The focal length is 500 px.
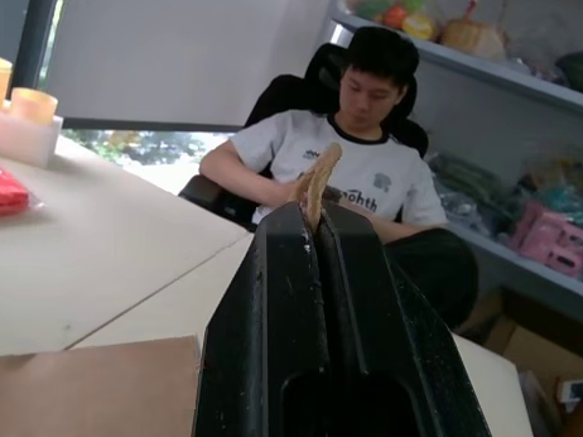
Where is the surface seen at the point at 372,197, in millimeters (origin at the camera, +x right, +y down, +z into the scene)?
(161, -42, 1005)

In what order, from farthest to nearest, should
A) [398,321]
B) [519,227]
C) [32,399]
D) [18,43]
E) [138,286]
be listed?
[519,227], [18,43], [138,286], [32,399], [398,321]

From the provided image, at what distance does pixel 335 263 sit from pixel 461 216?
121.7cm

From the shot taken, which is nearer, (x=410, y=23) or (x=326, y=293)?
(x=326, y=293)

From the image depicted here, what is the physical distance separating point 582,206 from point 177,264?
1.002m

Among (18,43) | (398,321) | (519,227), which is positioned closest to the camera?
(398,321)

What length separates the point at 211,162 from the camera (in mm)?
1013

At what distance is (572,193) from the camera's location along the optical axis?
46.63 inches

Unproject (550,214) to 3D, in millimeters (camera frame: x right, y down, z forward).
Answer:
(581, -11, 1152)

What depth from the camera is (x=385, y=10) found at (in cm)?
114.0

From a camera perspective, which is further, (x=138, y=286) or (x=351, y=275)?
(x=138, y=286)

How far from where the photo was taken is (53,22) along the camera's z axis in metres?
0.867

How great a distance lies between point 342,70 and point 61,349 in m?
0.807

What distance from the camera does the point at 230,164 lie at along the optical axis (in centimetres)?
100.4

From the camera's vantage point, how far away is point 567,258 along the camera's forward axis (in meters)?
1.153

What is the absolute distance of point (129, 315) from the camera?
1.438 feet

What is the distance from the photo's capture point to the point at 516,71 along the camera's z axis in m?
1.090

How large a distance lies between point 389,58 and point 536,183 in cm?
59.7

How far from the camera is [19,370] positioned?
0.314m

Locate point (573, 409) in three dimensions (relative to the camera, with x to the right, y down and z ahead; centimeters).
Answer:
(60.5, 41.1, 112.9)

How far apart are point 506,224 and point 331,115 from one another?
1.804ft

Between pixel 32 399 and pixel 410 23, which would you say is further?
pixel 410 23

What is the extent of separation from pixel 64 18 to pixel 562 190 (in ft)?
3.741
